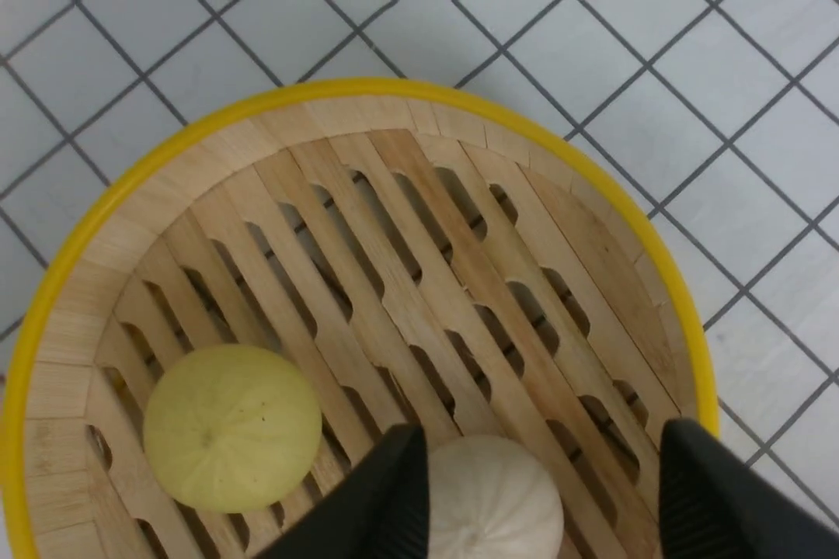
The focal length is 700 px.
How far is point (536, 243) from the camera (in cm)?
27.0
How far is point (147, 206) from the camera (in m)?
0.247
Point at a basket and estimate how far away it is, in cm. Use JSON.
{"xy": [363, 227], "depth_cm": 27.1}
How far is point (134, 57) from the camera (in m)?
0.312
